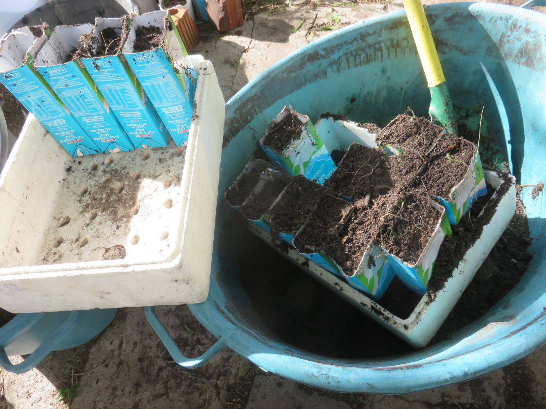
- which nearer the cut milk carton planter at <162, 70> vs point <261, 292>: The cut milk carton planter at <162, 70>.
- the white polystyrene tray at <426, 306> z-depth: 616 mm.
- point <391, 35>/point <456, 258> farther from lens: Point <391, 35>.
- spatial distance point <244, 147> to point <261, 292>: 263 mm.
